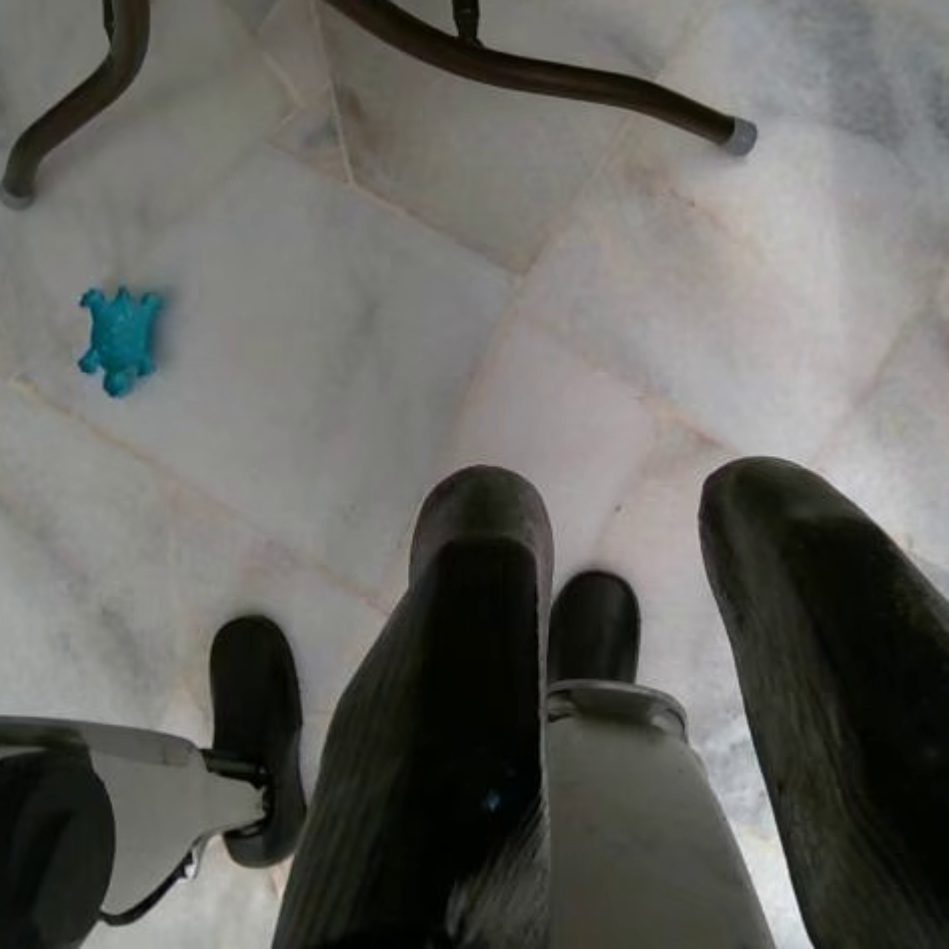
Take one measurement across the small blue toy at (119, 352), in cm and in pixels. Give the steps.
True size ≈ 9.2 cm
Opposite edges: (118, 397), (121, 287)
Apparent size = √((121 - 118)² + (397 - 287)²) = 110 px
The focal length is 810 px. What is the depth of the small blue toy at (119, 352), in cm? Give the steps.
Depth = focal length × true size / apparent size = 810 × 9.2 / 110 = 67.7 cm
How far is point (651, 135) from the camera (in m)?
0.652
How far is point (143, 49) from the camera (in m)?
0.539
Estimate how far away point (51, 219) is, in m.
0.701
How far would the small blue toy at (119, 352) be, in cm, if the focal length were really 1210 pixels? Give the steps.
Depth = focal length × true size / apparent size = 1210 × 9.2 / 110 = 101.2 cm
